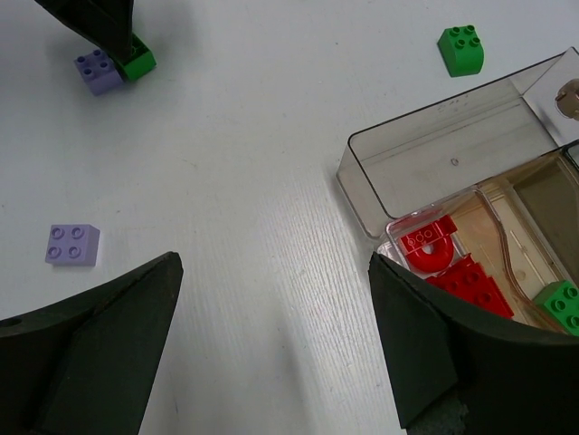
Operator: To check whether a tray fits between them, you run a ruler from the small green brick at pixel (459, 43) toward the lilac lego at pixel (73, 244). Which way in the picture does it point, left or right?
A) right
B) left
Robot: B
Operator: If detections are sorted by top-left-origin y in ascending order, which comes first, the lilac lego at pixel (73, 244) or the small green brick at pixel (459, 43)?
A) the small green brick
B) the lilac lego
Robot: A
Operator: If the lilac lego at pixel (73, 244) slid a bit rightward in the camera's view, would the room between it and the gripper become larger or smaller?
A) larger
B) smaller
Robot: B
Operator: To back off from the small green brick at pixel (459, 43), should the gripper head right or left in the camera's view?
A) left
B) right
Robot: A
